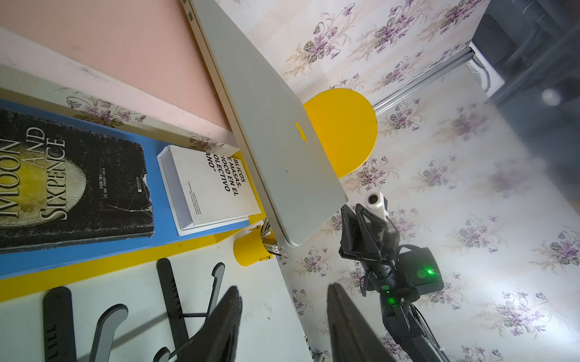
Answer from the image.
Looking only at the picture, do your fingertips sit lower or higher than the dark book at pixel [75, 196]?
Lower.

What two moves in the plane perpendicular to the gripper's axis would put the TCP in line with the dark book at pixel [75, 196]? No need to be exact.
Left by 0.26 m / down by 0.04 m.

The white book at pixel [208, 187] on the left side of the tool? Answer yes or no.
Yes.

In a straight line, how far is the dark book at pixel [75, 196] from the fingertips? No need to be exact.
0.31 m.

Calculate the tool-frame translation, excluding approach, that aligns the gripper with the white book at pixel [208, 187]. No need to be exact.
Left by 0.16 m / down by 0.12 m.

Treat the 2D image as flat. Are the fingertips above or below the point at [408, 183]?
Below.

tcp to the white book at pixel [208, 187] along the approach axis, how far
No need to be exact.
0.31 m.

